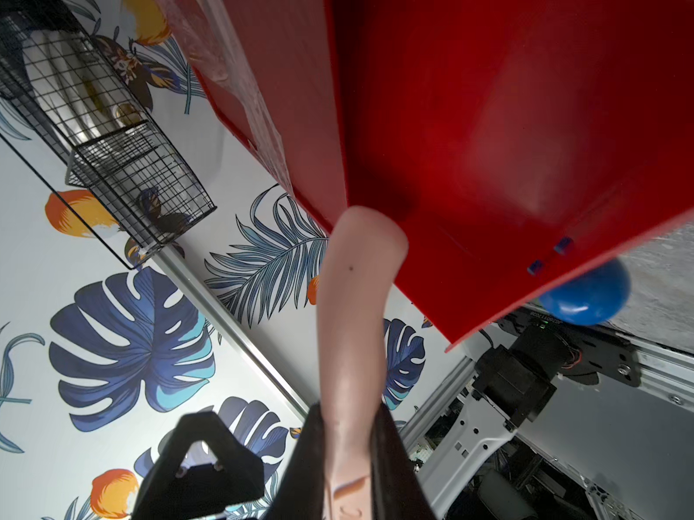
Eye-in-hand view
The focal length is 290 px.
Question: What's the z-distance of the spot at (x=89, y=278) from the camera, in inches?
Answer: 17.9 inches.

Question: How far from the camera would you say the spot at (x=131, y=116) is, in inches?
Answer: 12.9 inches.

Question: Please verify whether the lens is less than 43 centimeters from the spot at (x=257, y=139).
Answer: Yes.

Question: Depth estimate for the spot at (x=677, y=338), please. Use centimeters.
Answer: 29.6 centimeters.

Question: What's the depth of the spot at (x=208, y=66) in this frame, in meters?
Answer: 0.200 meters.

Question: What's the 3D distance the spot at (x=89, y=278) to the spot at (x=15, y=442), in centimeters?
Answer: 24.5 centimeters.

